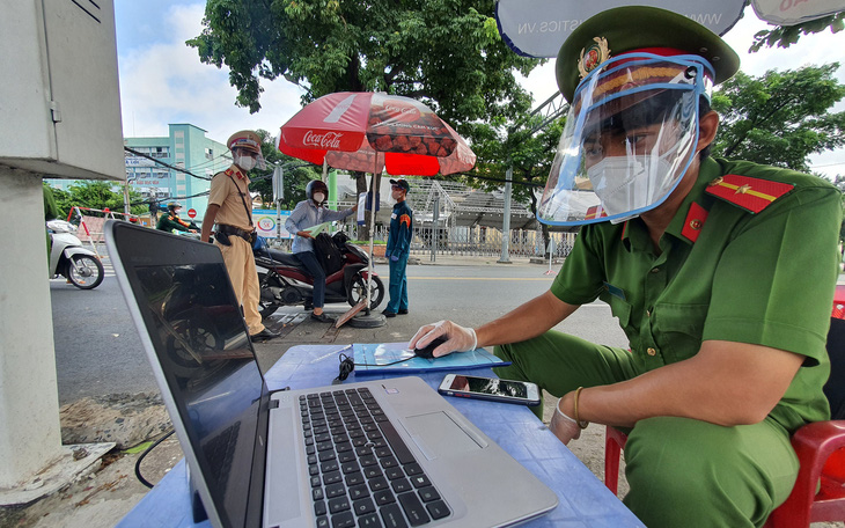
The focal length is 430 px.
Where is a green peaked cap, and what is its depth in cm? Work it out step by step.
Position in the image: (641, 38)
Opposite edges: (560, 48), (722, 41)
Size in the image = √((722 − 560)² + (48 − 41)²) = 162 px
Real size ≈ 24.2 cm
Depth = focal length × real size / size in the image = 430 × 24.2 / 162 = 64.2 cm
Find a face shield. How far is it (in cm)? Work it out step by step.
Position in the image: (626, 139)
Opposite edges: (559, 225), (689, 56)
Size in the image = √((689 − 559)² + (225 − 56)²) = 213 px
Real size ≈ 31.4 cm
Depth = focal length × real size / size in the image = 430 × 31.4 / 213 = 63.4 cm
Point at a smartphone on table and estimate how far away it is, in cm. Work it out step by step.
Position in the image: (490, 389)
Opposite edges: (440, 383), (538, 395)
Size in the image = √((538 − 440)² + (395 − 383)²) = 99 px
Real size ≈ 14.1 cm
Depth = focal length × real size / size in the image = 430 × 14.1 / 99 = 61.2 cm
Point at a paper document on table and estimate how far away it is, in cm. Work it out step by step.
Position in the image: (414, 364)
Opposite edges: (354, 357), (509, 363)
Size in the image = √((509 − 354)² + (363 − 357)²) = 155 px
Real size ≈ 26.4 cm
Depth = focal length × real size / size in the image = 430 × 26.4 / 155 = 73.2 cm
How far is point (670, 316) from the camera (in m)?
0.606
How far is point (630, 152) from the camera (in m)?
0.647
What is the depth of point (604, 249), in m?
0.768
